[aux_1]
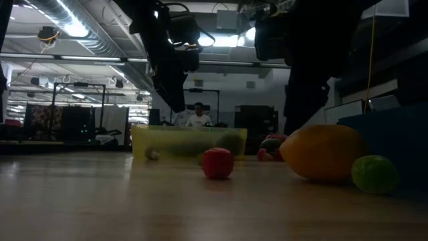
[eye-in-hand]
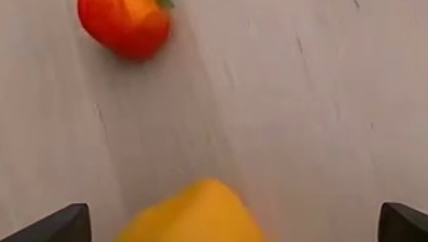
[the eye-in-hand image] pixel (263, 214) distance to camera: 16.4 centimetres
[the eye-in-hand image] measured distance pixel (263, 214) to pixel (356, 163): 3.9 centimetres
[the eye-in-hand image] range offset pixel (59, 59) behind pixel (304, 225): 2.5 centimetres
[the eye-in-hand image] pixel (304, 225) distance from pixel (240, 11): 8.6 centimetres
